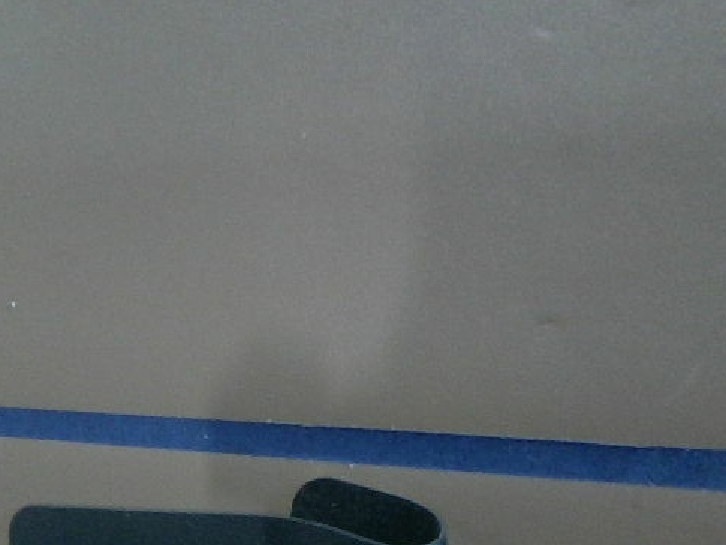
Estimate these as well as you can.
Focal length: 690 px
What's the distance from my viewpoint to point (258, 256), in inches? 8.0 in
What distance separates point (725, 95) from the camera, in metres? 0.168 m
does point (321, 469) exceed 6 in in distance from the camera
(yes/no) yes
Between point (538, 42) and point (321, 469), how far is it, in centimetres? 13.0 cm
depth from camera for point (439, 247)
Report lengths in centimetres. 18.7 cm
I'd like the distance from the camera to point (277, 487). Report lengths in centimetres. 20.1 cm
